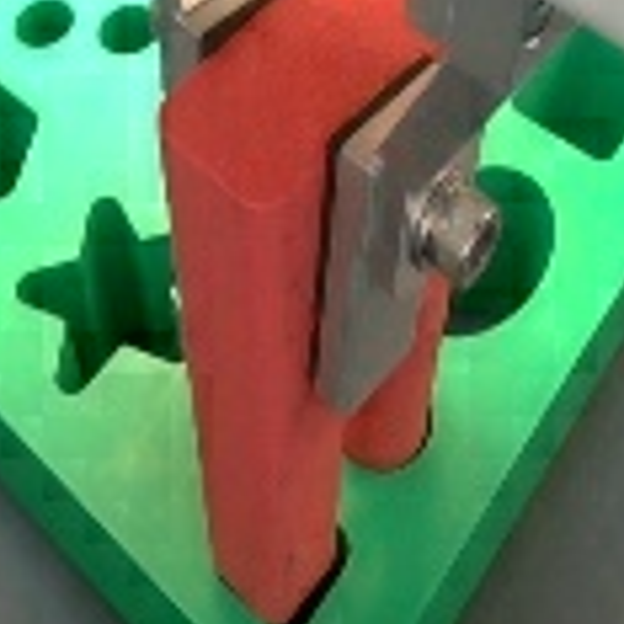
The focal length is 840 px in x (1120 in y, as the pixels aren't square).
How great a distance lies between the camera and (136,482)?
211 millimetres

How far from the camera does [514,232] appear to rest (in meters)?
0.279

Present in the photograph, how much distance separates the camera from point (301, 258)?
125 mm

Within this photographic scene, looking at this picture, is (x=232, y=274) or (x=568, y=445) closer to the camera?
(x=232, y=274)

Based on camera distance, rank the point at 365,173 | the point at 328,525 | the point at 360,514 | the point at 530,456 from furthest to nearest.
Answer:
the point at 530,456 > the point at 360,514 > the point at 328,525 > the point at 365,173

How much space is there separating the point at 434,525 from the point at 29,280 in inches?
5.14

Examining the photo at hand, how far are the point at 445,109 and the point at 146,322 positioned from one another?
17.8 centimetres

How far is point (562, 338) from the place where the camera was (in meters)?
0.234

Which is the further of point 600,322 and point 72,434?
point 600,322

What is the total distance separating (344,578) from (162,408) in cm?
6.1

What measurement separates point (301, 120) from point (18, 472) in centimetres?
15.5

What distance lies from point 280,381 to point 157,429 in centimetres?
9.0

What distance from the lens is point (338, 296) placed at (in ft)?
0.424

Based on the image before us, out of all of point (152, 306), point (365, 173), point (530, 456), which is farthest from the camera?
point (152, 306)

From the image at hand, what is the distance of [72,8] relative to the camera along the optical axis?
0.309m

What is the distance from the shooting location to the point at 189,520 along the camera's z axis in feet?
0.674

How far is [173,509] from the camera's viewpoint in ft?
0.678

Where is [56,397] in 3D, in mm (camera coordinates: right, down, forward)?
(-70, 17, 224)

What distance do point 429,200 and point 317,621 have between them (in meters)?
0.100

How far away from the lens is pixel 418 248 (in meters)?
0.120

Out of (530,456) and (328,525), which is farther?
(530,456)

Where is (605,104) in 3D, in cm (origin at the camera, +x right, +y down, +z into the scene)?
(10.5, -5.5, 32.1)

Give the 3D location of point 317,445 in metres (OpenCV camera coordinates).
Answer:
(0.001, 0.019, 0.160)
